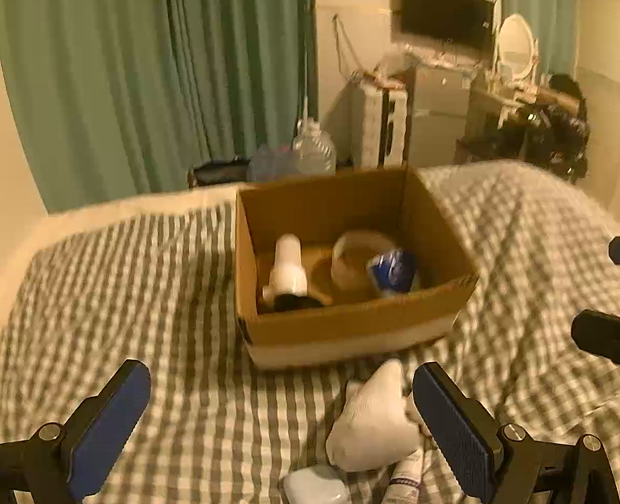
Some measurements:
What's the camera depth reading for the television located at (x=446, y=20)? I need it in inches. 63.5 inches
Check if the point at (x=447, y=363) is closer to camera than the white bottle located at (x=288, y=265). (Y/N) Y
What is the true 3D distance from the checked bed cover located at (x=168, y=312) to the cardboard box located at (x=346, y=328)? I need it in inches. 8.4 inches
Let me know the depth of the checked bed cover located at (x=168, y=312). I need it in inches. 13.7 inches
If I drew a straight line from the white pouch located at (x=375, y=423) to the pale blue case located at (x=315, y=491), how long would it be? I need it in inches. 3.1 inches
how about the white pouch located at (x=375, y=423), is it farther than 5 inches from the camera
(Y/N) Y
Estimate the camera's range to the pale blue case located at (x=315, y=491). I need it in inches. 8.5 inches
